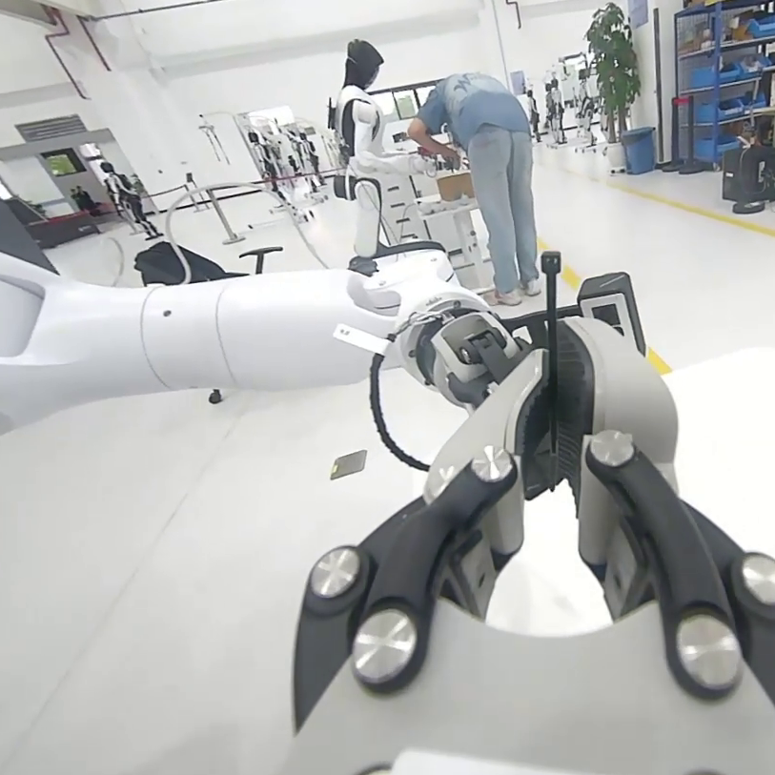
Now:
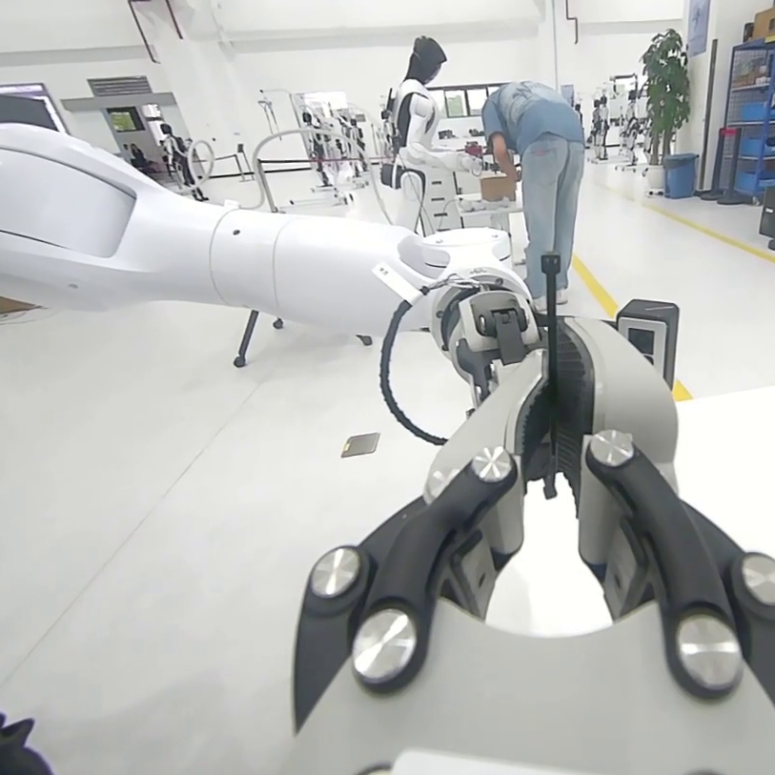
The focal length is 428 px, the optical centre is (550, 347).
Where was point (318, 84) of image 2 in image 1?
[261, 100]
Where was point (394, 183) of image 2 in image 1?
[348, 195]
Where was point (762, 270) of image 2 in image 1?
[729, 235]
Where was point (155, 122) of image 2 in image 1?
[96, 161]
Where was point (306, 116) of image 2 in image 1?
[252, 136]
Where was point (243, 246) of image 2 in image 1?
moved
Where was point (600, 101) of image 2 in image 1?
[551, 84]
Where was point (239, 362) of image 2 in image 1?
[215, 398]
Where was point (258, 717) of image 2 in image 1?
[272, 753]
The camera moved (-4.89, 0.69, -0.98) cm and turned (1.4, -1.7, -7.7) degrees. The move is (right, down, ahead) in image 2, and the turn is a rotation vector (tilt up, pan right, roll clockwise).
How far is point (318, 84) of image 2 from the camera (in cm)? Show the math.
In image 1: (261, 100)
Lens distortion: small
With the camera's turn undone = (261, 100) rotated by (-1.4, 1.7, 7.7) degrees = (317, 84)
Parallax in x = 317 - 318 = -1 px, too small to triangulate
Depth by eye: about 559.0 cm
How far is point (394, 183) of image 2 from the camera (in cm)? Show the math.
In image 1: (348, 195)
Lens distortion: small
With the camera's turn undone = (348, 195) rotated by (-1.4, 1.7, 7.7) degrees = (386, 184)
Parallax in x = 386 - 394 = -8 px, too small to triangulate
Depth by eye: about 279.0 cm
